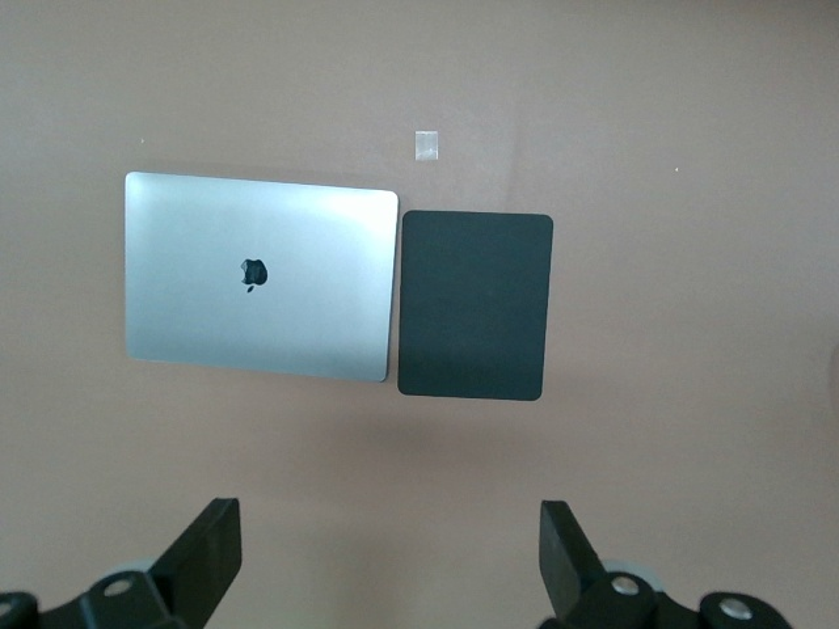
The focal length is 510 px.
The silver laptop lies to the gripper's left.
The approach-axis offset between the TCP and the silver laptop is 40.5 cm.
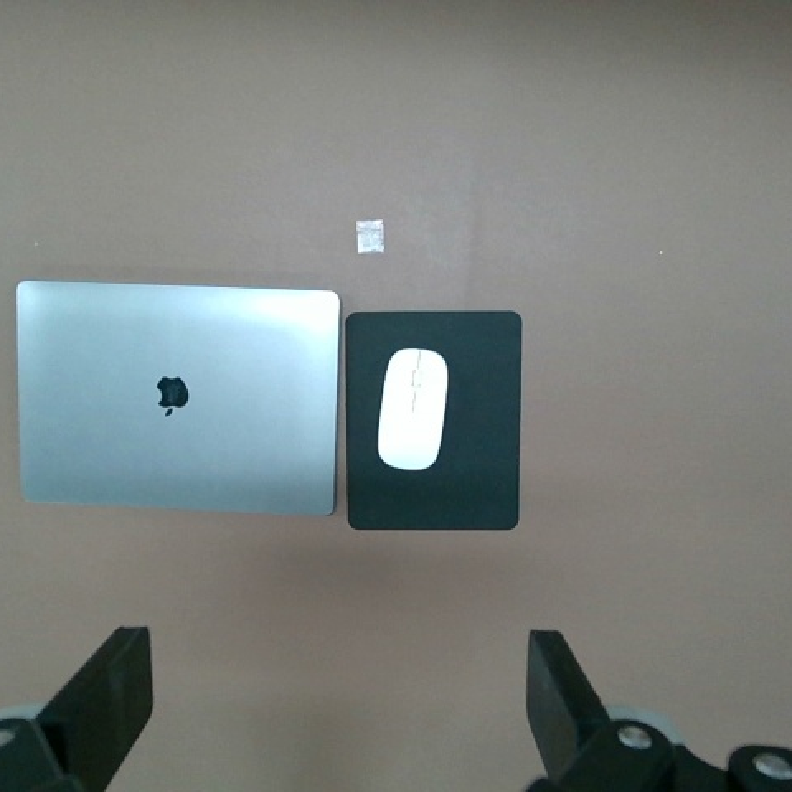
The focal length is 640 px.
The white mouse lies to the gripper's right.
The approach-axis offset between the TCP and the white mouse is 44.1 cm.
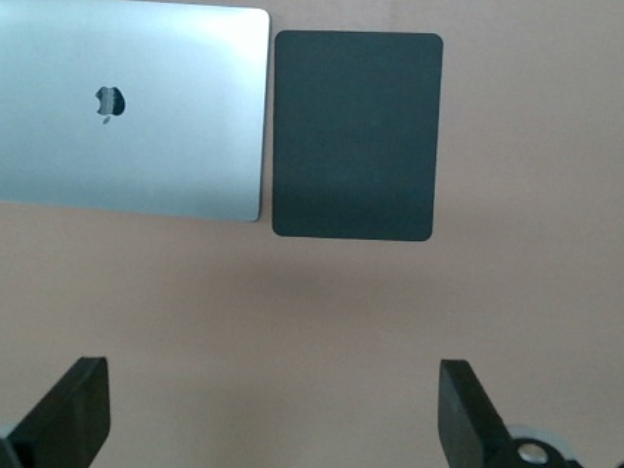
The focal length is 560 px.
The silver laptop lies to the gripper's left.
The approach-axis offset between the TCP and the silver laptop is 40.0 cm.
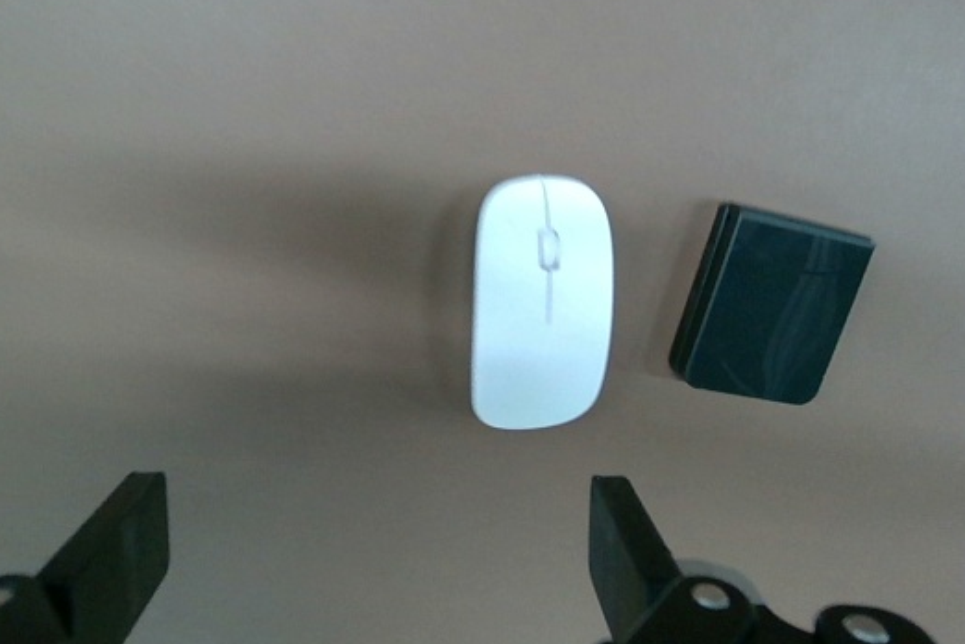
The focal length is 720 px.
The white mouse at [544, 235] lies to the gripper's right.
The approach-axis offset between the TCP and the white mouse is 13.8 cm.
